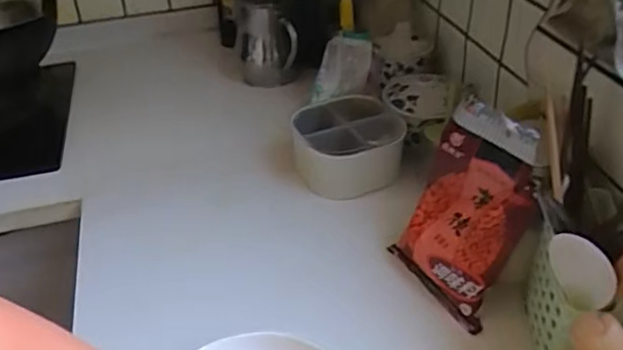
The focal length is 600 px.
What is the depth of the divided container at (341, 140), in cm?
84.8
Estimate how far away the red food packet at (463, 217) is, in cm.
63.4
